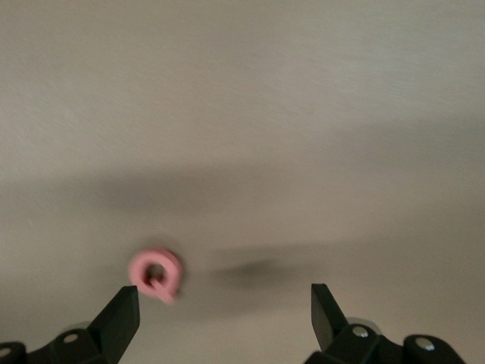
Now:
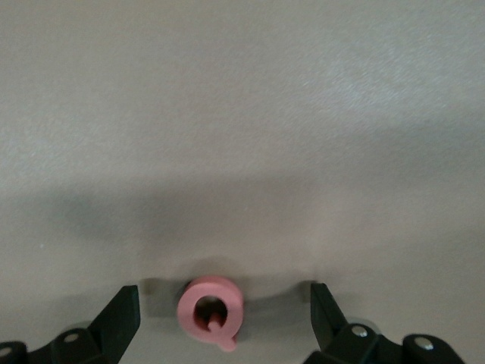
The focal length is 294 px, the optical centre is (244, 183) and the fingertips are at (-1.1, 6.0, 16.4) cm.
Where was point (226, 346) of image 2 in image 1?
[168, 301]
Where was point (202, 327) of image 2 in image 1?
[149, 285]
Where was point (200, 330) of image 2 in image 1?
[146, 287]
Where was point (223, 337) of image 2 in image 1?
[164, 293]
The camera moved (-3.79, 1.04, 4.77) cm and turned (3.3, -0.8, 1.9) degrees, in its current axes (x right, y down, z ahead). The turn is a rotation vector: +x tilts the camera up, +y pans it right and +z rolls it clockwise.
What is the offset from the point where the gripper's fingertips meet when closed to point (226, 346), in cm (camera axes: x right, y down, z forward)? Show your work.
Match in image 1: (168, 301)
Lens distortion: small
Corrected for the turn = (168, 301) rotated by (-3.3, 0.8, -1.9) degrees = (175, 323)
Parallax in x = 175 - 226 = -51 px
Pixels from centre = 175 - 244 = -69 px
Depth = (focal length * move right - pixels from centre * move ahead) / parallax = (294 * (-3.79) - (-69) * 4.77) / (-51) = (-1114.26 - (-329.13)) / (-51) = -785.13 / (-51) = 15.4 cm
Right of the camera = (x - centre x) * depth / focal length = (226 - 244) * 15.4 / 294 = -0.9 cm
Down from the camera = (y - centre y) * depth / focal length = (346 - 183) * 15.4 / 294 = 8.5 cm
From the fingertips = (right, down, depth) - fingertips = (-0.9, 8.5, 15.4) - (-1.1, 6.0, 16.4) = (0.2, 2.5, -1.0) cm
Would closing now pinch that exact spot? no
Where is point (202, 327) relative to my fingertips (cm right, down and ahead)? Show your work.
Match in image 1: (149, 285)
Lens distortion: small
Corrected for the turn = (149, 285) rotated by (-3.3, 0.8, -1.9) degrees = (155, 307)
Parallax in x = 155 - 202 = -47 px
Pixels from centre = 155 - 244 = -89 px
Depth = (focal length * move right - pixels from centre * move ahead) / parallax = (294 * (-3.79) - (-89) * 4.77) / (-47) = (-1114.26 - (-424.53)) / (-47) = -689.73 / (-47) = 14.7 cm
Right of the camera = (x - centre x) * depth / focal length = (202 - 244) * 14.7 / 294 = -2.1 cm
Down from the camera = (y - centre y) * depth / focal length = (327 - 183) * 14.7 / 294 = 7.2 cm
From the fingertips = (right, down, depth) - fingertips = (-2.1, 7.2, 14.7) - (-1.1, 6.0, 16.4) = (-1.0, 1.2, -1.7) cm
Would closing now pinch that exact spot? maybe
